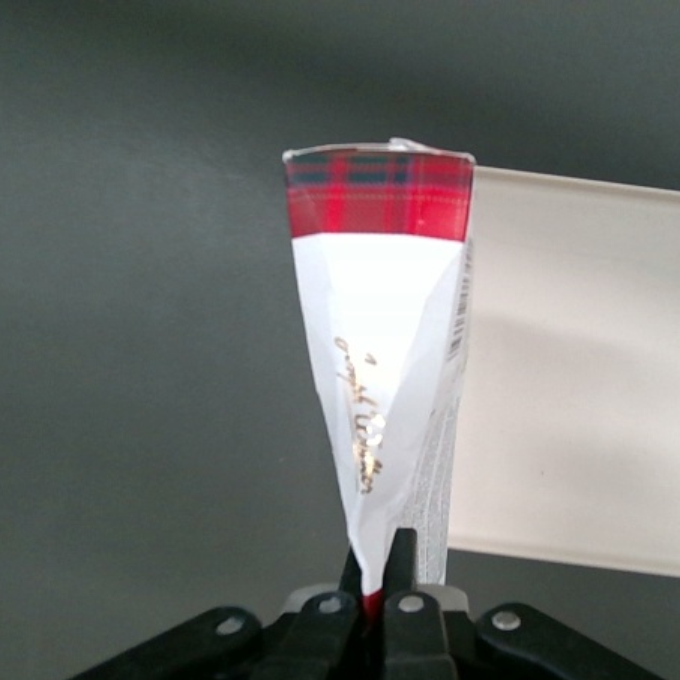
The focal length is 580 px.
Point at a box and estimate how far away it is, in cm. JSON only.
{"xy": [382, 330], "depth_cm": 12.7}
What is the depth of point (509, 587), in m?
0.430
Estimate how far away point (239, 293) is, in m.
0.418
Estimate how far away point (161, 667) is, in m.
0.097
